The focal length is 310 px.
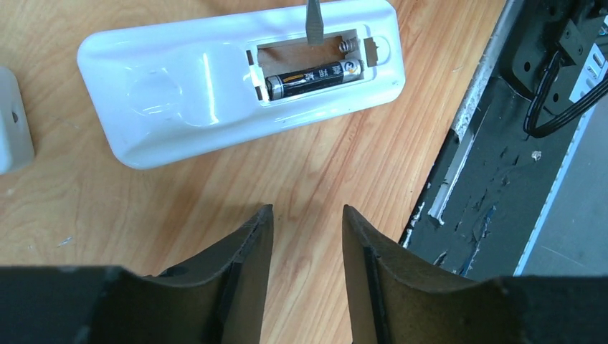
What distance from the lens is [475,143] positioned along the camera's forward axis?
0.667 feet

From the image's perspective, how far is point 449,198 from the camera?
0.201 metres

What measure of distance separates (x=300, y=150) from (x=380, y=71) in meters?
0.053

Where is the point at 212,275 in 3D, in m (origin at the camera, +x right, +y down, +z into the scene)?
(-0.022, 0.022, 0.069)

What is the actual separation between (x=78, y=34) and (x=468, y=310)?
0.144 metres

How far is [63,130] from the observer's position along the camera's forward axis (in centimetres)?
11.4

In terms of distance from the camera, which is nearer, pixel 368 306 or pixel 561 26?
pixel 368 306

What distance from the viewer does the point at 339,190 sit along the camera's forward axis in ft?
0.551

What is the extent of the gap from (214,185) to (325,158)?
0.057 metres

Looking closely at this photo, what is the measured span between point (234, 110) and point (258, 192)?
4.5cm

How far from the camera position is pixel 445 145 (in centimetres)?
19.5

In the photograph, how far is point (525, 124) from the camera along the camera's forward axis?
0.662ft

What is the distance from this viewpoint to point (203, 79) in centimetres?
11.2

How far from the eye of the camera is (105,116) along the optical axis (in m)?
0.102

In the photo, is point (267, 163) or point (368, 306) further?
point (267, 163)

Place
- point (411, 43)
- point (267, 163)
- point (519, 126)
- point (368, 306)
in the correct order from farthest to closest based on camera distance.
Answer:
point (519, 126)
point (411, 43)
point (267, 163)
point (368, 306)

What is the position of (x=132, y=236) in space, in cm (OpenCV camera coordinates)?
(-7.5, 2.6, 13.0)
